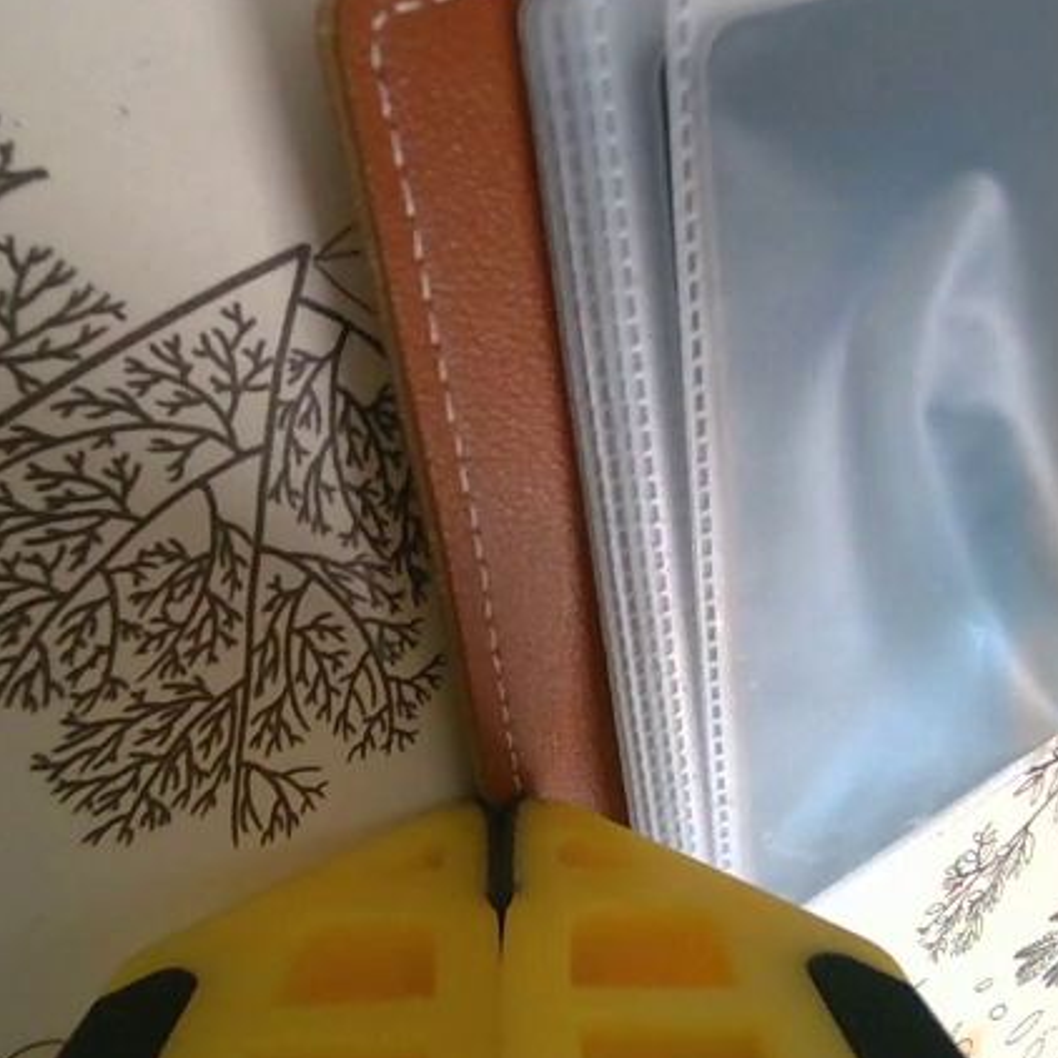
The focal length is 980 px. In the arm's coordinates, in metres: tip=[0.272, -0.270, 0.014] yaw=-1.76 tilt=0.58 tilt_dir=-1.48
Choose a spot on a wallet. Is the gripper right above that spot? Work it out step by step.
Wallet: pixel (417, 26)
Going straight down, the gripper lands at: (488, 839)
Error right in the picture ≈ -0.009 m
Error up in the picture ≈ 0.070 m
Picture right, in the arm's axes = (cos(yaw), sin(yaw)) = (cos(-1.76), sin(-1.76)) = (-0.188, -0.982)
Picture up, in the arm's axes = (-sin(yaw), cos(yaw)) = (0.982, -0.188)
Move = error right × picture right + error up × picture up = -0.009 × (-0.188, -0.982) + 0.070 × (0.982, -0.188) = (0.070, -0.004) m
New position = tip + move = (0.272, -0.270) + (0.070, -0.004) = (0.342, -0.274) m
Distance to move = √(0.070² + (-0.004)²) = 0.070 m
Lined up (within 0.02 m)? 0.070 ≥ 0.02, so no
